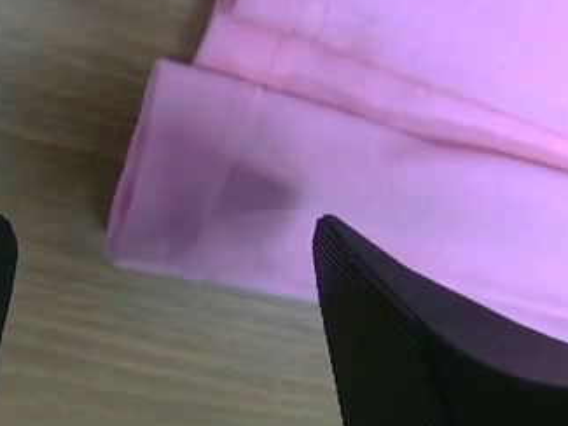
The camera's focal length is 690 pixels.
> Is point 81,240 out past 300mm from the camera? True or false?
False
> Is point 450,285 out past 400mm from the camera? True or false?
False
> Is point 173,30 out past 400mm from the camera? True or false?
False
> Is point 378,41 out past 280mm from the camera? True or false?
False
